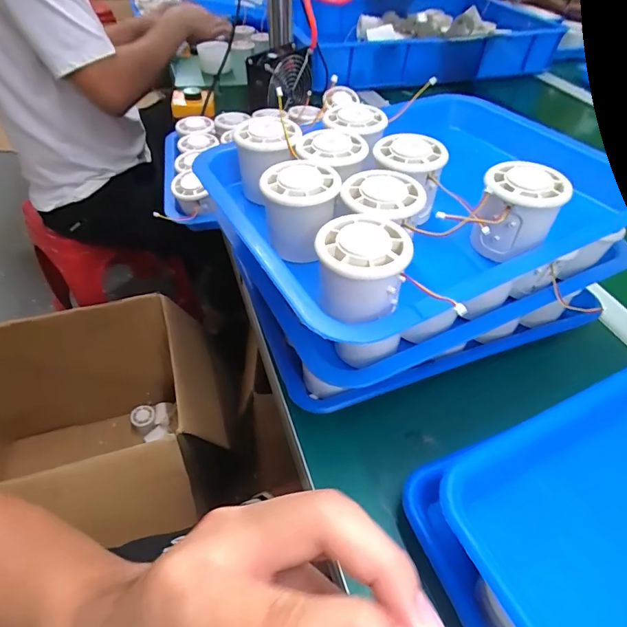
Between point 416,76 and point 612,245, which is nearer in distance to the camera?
point 612,245

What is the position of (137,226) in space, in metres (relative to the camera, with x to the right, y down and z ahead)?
(-0.376, -0.186, 0.904)

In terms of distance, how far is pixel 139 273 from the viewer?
1.445 m

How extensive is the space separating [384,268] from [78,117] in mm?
830

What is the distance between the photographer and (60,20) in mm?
666

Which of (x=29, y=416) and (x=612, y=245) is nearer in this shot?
(x=612, y=245)

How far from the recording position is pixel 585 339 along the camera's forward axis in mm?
446

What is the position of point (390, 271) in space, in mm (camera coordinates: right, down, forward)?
(43, -23, 238)

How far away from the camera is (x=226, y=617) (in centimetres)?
12.4

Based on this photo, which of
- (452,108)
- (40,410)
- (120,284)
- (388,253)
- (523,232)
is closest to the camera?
(388,253)

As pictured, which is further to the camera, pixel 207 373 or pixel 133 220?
pixel 207 373

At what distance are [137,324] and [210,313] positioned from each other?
34.1 cm

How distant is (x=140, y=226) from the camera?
35.67 inches

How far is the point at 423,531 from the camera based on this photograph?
30.2 cm

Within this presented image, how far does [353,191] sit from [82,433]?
1.120 meters

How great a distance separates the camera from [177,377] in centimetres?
109.1

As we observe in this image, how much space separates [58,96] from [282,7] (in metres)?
0.451

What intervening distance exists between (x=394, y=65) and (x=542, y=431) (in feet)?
2.893

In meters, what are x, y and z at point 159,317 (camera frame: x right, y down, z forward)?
(-0.347, 0.009, 0.951)

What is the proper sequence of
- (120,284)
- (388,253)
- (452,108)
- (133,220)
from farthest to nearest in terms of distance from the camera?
(120,284) → (133,220) → (452,108) → (388,253)

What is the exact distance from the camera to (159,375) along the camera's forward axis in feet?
3.516

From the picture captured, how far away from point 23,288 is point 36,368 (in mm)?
694

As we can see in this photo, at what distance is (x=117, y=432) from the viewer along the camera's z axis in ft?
3.746
